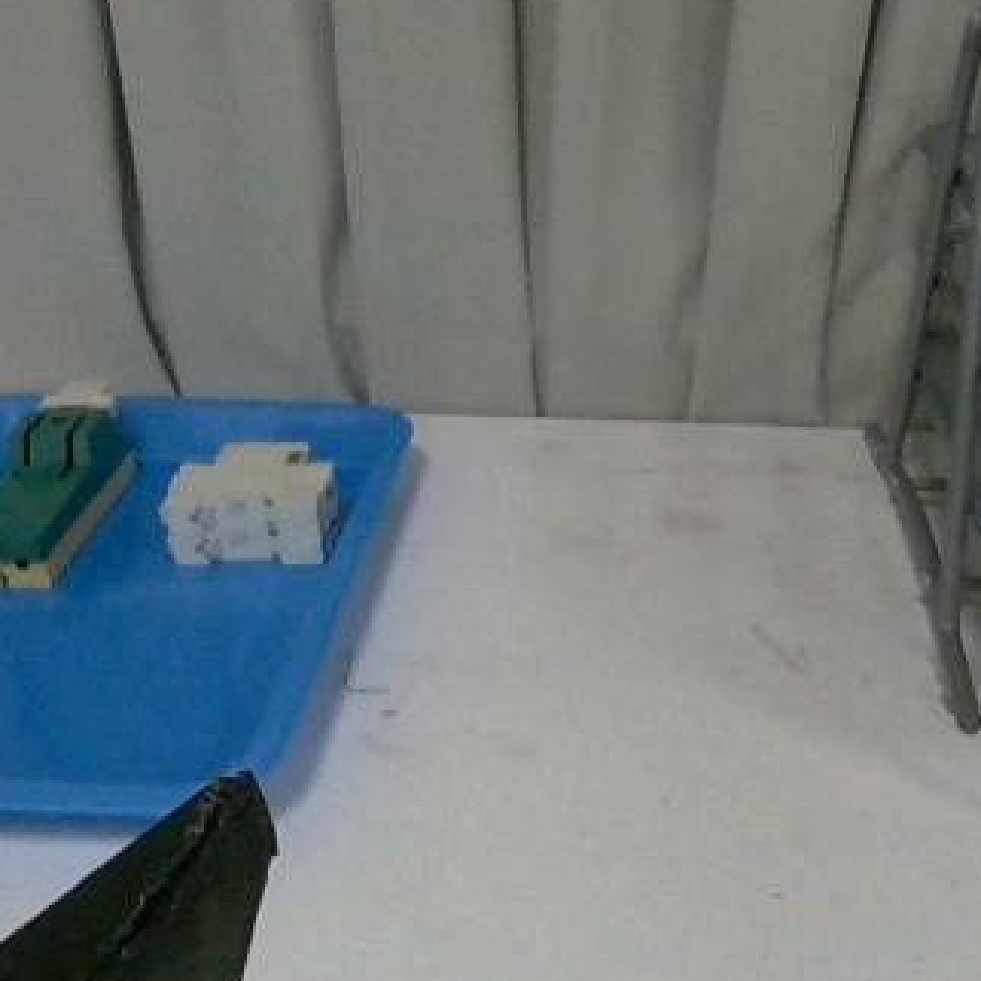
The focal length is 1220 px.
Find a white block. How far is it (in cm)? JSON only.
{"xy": [254, 507], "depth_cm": 59.4}
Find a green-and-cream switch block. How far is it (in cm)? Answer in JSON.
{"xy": [38, 488], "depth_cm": 61.5}
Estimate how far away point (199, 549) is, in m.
0.603
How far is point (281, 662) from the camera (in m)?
0.535
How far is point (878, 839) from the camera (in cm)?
45.6
